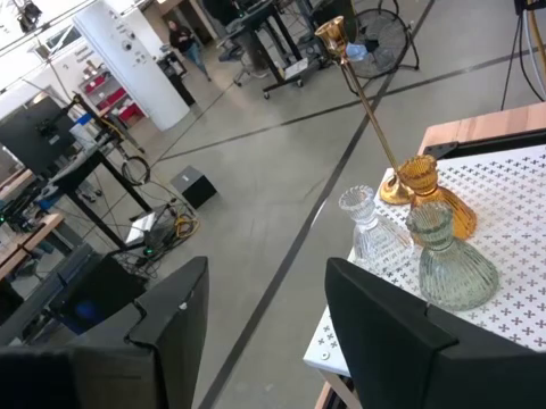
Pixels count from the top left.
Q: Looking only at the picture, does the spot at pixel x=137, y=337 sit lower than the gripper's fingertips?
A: Yes.
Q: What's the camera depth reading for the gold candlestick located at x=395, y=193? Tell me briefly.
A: 49.2 cm from the camera.
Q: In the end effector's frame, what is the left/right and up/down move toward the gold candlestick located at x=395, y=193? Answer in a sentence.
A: It's 20.3 cm right and 9.5 cm down in the gripper's frame.
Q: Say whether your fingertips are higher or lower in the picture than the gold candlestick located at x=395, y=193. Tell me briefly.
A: In the picture, the fingertips appear lower than the gold candlestick located at x=395, y=193.
